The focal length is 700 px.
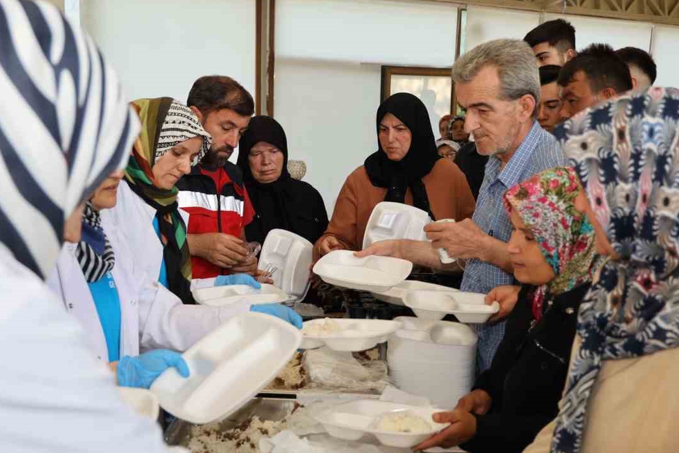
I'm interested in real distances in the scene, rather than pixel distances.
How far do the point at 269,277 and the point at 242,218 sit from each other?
1.40 feet

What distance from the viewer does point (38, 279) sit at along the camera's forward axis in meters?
0.60

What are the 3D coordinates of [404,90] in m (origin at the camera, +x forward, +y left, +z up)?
(8.04, -0.73, 1.53)

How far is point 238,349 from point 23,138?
1.14 meters

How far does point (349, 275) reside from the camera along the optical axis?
2.29m

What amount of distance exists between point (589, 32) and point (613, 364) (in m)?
8.22

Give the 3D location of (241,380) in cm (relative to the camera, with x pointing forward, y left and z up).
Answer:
(152, 22, -34)

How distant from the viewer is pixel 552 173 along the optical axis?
167 cm

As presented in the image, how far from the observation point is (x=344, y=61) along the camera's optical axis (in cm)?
762

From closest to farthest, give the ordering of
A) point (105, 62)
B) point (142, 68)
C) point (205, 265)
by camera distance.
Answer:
point (105, 62) → point (205, 265) → point (142, 68)

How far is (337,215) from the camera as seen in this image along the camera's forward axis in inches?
126

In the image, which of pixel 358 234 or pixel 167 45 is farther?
pixel 167 45

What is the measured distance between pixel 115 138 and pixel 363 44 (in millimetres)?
7230

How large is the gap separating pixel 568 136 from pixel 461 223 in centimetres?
104

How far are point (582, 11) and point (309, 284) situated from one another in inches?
268

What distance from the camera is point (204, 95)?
9.09 feet

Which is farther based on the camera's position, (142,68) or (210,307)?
(142,68)

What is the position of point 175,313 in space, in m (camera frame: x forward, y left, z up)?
(1.91, 0.45, -0.24)

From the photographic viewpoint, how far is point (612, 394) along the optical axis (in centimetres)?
104

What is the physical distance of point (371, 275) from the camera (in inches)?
91.2

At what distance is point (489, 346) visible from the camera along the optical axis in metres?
2.12

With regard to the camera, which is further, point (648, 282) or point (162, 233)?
point (162, 233)

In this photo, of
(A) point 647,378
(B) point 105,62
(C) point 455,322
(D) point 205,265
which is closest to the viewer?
(B) point 105,62
